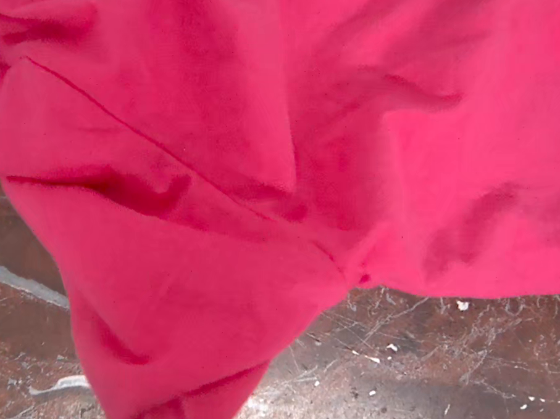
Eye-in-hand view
So how far away from us is the spot at pixel (x=318, y=98) in this picture (m)? Round it.
Approximately 0.20 m.
In this picture, how far from the camera is the bright pink t-shirt at (x=247, y=113) (m)? Round it.
Approximately 0.18 m.
Find the distance between the bright pink t-shirt at (x=247, y=113) and the spot at pixel (x=51, y=209). (Unit: m) Round it.
Approximately 0.09 m.
Compared to the spot at pixel (x=65, y=64), how much farther from the lens is the spot at pixel (x=351, y=113) (m)? Round it.
Approximately 0.04 m.
The spot at pixel (x=318, y=98) from the spot at pixel (x=89, y=243), distance (m)? Round it.
Approximately 0.12 m.
So which is further, the spot at pixel (x=213, y=9) or the spot at pixel (x=89, y=243)?
The spot at pixel (x=213, y=9).
Estimate the distance between the camera and the spot at pixel (x=503, y=116). (Unit: m) Round it.
Approximately 0.21 m.
Estimate how far from the lens the spot at pixel (x=51, y=209) is. (Unit: m) Round it.
Approximately 0.15 m.
